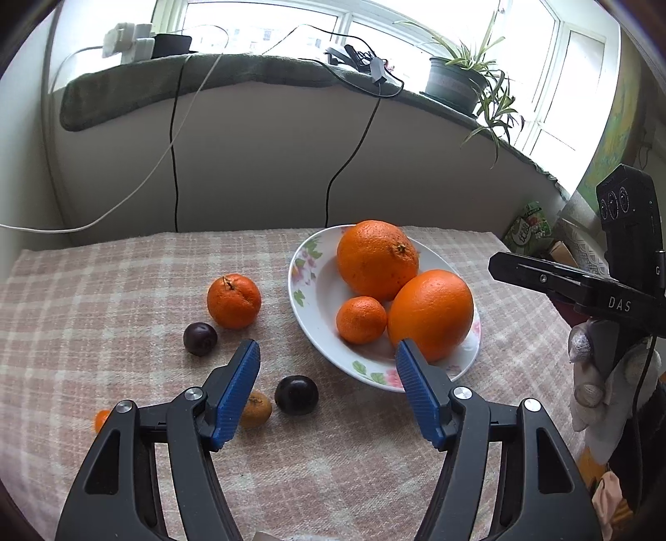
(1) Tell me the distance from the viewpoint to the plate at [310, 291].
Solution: around 0.203m
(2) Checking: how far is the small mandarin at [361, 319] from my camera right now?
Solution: around 0.175m
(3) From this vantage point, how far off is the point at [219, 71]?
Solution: around 0.227m
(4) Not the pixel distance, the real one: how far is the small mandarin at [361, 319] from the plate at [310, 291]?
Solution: around 0.049m
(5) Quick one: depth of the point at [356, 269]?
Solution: around 0.204m
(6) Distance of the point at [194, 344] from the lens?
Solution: around 0.154m
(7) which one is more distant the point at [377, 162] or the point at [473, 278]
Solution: the point at [377, 162]
